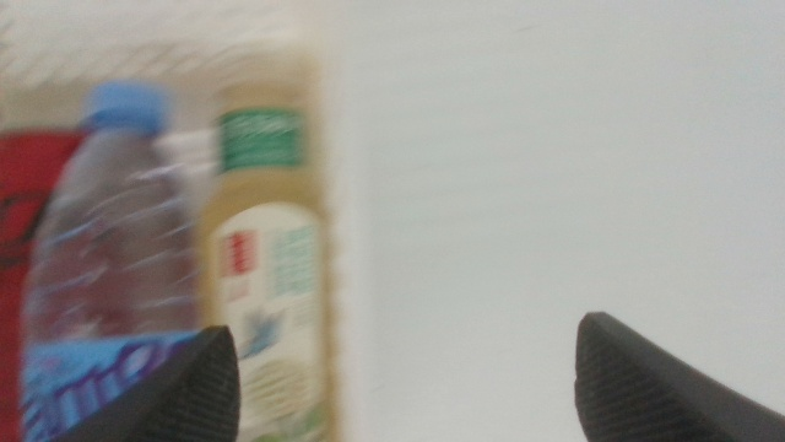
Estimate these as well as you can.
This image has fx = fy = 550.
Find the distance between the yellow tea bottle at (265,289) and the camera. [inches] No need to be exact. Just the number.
10
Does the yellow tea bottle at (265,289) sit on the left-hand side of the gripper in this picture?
Yep.
